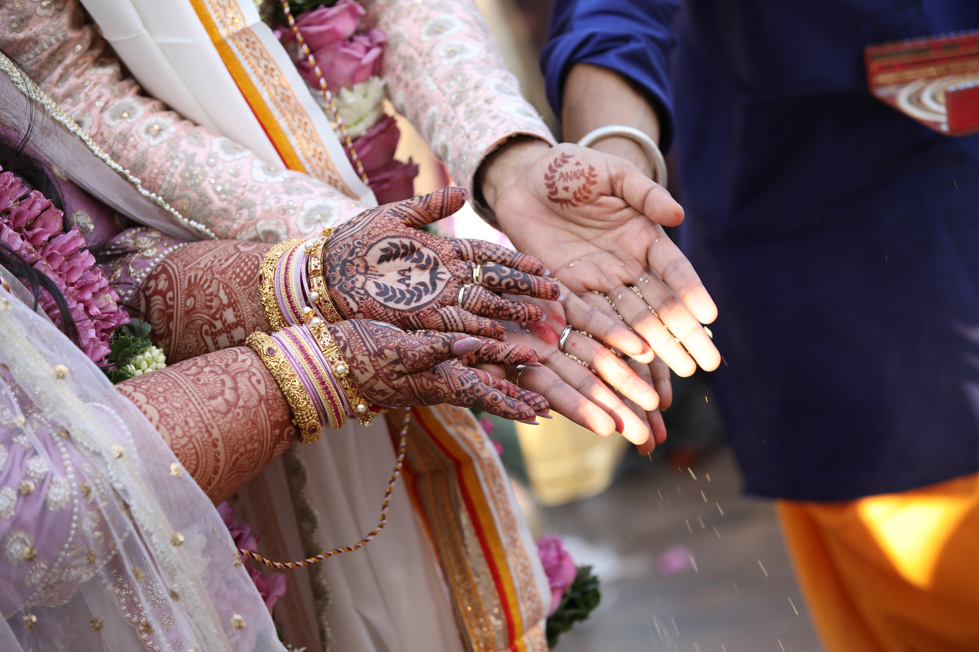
length of the purple bangle located at [301, 374]:
0.059 m
the gold bangle located at [288, 385] longest dimension:
0.071 m
depth of the gold bangle located at [288, 385]:
0.544 m
